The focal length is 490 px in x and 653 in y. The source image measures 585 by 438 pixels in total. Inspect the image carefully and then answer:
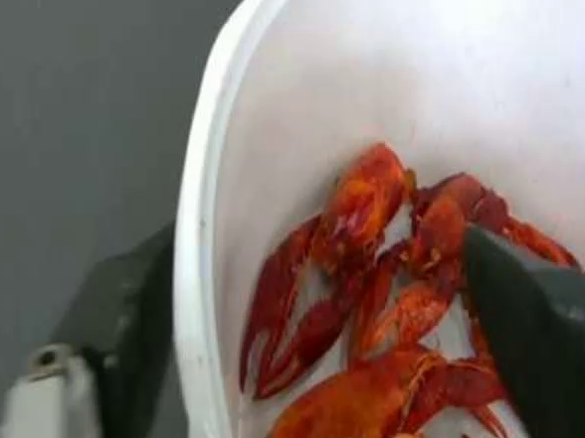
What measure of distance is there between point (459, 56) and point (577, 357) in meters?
0.122

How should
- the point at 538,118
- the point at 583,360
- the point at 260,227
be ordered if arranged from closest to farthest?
the point at 583,360, the point at 260,227, the point at 538,118

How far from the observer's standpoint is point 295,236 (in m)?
0.169

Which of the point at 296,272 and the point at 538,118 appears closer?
the point at 296,272

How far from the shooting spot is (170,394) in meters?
0.170

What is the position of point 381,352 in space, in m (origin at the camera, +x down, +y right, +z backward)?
(0.032, 0.028, -0.151)

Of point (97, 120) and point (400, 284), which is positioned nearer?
point (400, 284)

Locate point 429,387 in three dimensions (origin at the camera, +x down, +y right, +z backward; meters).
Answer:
(0.038, 0.041, -0.143)

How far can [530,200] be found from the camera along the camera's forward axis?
0.204m

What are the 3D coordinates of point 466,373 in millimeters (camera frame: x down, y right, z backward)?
(37, 55, -151)

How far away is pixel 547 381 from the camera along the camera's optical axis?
9.4cm

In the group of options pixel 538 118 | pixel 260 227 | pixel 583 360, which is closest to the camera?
pixel 583 360

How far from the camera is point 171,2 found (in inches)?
10.83

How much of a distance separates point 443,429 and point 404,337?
0.025 metres

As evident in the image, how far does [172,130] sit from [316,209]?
3.44 inches

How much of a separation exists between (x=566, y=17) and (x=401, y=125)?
65 millimetres

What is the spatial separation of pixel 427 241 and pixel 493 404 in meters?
0.048

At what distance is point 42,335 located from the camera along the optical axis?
0.174 meters

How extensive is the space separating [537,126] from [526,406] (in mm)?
121

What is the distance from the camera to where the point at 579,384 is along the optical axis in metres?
0.085

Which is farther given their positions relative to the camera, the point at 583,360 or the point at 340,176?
the point at 340,176

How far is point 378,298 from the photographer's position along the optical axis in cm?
16.4

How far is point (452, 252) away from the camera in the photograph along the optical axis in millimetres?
176
